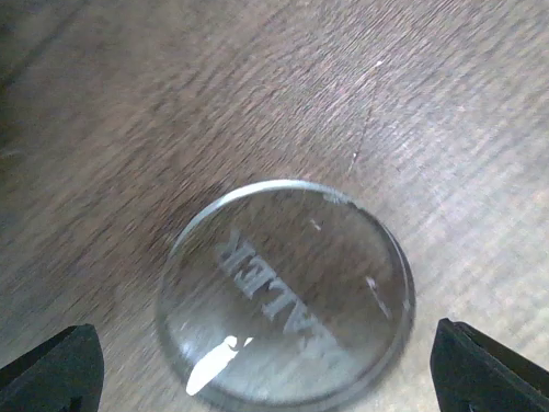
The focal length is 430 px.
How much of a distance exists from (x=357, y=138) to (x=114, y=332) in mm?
77

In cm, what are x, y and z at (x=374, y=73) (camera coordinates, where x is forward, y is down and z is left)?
(9.7, -3.0, -2.3)

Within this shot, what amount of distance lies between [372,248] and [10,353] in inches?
3.73

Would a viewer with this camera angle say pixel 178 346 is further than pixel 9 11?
Yes

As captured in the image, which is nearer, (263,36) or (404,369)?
(263,36)

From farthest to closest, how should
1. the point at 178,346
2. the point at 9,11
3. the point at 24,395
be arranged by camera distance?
the point at 178,346 → the point at 9,11 → the point at 24,395

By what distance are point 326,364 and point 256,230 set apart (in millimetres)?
41

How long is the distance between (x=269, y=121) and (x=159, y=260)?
0.140ft

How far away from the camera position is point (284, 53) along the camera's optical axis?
0.095 metres

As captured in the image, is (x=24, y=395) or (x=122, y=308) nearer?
(x=24, y=395)

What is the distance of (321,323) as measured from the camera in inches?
4.39

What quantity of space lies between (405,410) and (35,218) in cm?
10.9

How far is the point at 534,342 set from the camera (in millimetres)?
118

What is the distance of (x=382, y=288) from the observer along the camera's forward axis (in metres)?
0.111

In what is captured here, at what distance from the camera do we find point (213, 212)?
0.102m

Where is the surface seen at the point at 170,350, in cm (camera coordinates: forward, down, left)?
(11.0, 3.7, 2.7)

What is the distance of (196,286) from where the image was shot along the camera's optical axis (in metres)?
0.106

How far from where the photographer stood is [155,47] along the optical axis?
9.2 cm

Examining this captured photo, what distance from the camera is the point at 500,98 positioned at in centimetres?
10.1

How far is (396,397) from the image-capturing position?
11.9 centimetres

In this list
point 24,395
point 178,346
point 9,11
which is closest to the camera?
point 24,395

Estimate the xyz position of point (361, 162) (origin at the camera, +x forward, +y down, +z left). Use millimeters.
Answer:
(102, -10, -20)
